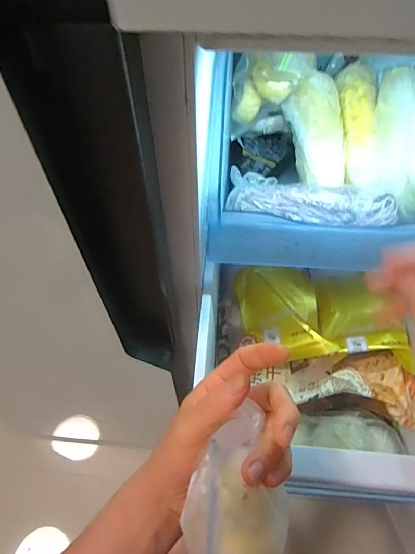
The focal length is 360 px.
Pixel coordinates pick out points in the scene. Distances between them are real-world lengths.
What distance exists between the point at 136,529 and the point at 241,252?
0.866 ft

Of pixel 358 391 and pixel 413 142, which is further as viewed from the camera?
pixel 358 391

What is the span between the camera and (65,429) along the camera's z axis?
1.160 meters

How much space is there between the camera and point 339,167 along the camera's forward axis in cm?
42.8

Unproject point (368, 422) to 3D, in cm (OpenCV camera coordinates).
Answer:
(19.4, 17.5, 44.0)

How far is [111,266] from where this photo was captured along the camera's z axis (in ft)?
1.169

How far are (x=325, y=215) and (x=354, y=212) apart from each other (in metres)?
0.030

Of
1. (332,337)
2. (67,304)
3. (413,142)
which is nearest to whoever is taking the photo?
(413,142)

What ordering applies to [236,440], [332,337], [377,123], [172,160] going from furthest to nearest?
[332,337], [377,123], [172,160], [236,440]

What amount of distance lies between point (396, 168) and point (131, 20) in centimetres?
34.2

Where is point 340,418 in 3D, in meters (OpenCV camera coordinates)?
(0.162, 0.173, 0.444)

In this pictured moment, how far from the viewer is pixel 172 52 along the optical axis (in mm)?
221

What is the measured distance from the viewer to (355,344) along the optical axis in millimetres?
447

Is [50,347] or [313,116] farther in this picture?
[50,347]

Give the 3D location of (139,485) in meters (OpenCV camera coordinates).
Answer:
(-0.052, 0.158, 0.277)

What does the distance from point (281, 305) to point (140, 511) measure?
283 millimetres

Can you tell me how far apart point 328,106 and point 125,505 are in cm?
44.9

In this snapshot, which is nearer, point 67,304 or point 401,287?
point 401,287

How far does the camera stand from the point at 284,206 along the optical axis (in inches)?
15.24

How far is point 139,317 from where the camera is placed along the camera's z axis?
0.407 meters

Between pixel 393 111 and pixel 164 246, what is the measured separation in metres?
0.299

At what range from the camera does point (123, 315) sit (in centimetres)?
39.0

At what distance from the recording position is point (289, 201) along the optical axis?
1.266 ft
